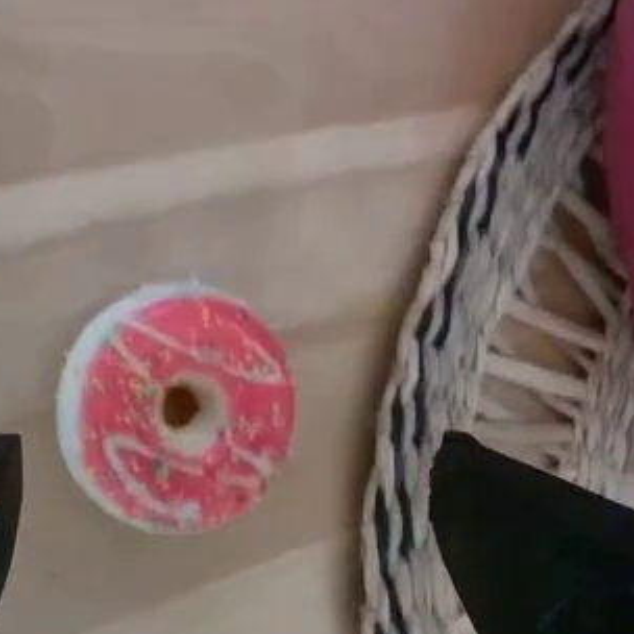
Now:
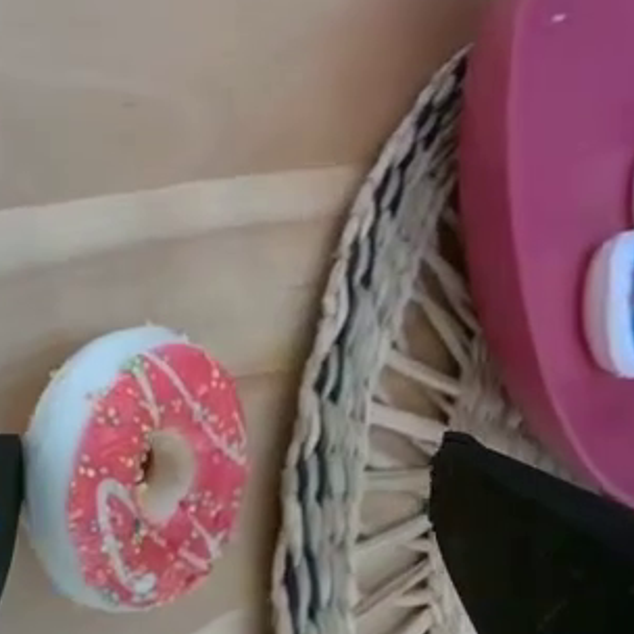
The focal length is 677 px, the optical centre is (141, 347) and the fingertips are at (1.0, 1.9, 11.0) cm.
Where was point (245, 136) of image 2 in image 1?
[348, 85]
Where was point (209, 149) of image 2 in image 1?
[309, 100]
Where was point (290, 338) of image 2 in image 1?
[396, 283]
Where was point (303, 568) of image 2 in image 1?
[395, 508]
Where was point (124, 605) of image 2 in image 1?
[171, 530]
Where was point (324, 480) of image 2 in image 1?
[423, 425]
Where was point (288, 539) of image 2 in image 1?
[380, 478]
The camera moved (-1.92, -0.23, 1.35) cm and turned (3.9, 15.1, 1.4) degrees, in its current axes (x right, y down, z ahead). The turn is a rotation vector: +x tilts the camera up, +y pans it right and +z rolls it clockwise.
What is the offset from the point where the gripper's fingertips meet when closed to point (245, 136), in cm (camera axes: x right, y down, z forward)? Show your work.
In image 1: (348, 85)
Lens distortion: small
Without the rotation = (348, 85) rotated by (-3.9, -15.1, -1.4) degrees = (156, 144)
Shift in x = 156 - 245 = -89 px
Pixels from centre = 156 - 141 = 15 px
Depth = (focal length * move right - pixels from centre * move ahead) / shift = (677 * (-1.92) - 15 * 1.35) / (-89) = (-1299.84 - 20.25) / (-89) = -1320.09 / (-89) = 14.8 cm
Right of the camera = (x - centre x) * depth / focal length = (245 - 141) * 14.8 / 677 = 2.3 cm
Down from the camera = (y - centre y) * depth / focal length = (136 - 347) * 14.8 / 677 = -4.6 cm
From the fingertips = (right, down, depth) - fingertips = (2.3, -4.6, 14.8) - (1.0, 1.9, 11.0) = (1.3, -6.5, 3.8) cm
Between the fingers? no
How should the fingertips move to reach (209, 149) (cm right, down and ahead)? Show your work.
In image 1: (309, 100)
Lens distortion: small
Without the rotation = (309, 100) rotated by (-3.9, -15.1, -1.4) degrees = (120, 156)
Shift in x = 120 - 209 = -89 px
Pixels from centre = 120 - 141 = -21 px
Depth = (focal length * move right - pixels from centre * move ahead) / shift = (677 * (-1.92) - (-21) * 1.35) / (-89) = (-1299.84 - (-28.35)) / (-89) = -1271.49 / (-89) = 14.3 cm
Right of the camera = (x - centre x) * depth / focal length = (209 - 141) * 14.3 / 677 = 1.4 cm
Down from the camera = (y - centre y) * depth / focal length = (149 - 347) * 14.3 / 677 = -4.2 cm
From the fingertips = (right, down, depth) - fingertips = (1.4, -4.2, 14.3) - (1.0, 1.9, 11.0) = (0.4, -6.1, 3.3) cm
Between the fingers? no
